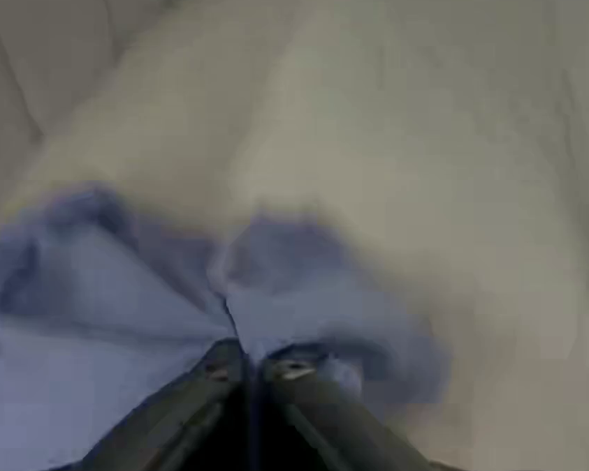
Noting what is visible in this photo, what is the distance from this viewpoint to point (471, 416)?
0.24 m

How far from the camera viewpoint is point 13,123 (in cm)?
29.4

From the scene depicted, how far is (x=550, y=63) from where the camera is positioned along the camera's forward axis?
1.528 ft

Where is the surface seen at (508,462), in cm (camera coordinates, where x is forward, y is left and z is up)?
(21.8, -14.4, -15.5)

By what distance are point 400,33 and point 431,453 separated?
0.48m

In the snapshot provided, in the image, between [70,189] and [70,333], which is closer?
[70,333]

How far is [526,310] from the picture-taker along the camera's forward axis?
0.903 ft

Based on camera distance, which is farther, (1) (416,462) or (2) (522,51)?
(2) (522,51)

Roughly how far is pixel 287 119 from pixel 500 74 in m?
0.29

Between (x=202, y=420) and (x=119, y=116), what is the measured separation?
0.38m

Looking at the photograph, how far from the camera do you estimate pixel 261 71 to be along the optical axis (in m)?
0.42

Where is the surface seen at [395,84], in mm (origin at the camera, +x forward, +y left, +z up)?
(414, -117, 166)

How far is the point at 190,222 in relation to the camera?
1.024 feet

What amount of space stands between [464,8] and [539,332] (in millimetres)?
526

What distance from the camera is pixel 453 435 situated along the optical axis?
9.08 inches

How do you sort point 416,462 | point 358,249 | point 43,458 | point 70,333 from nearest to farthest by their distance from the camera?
point 416,462
point 43,458
point 70,333
point 358,249

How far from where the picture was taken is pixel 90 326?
0.24m

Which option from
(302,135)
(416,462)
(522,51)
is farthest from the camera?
(522,51)

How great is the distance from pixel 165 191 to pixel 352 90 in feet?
0.74

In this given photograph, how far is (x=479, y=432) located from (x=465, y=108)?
0.32 m

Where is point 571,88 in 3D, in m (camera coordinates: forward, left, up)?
(0.434, -0.383, 0.182)

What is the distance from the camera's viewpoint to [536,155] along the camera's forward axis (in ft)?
1.19
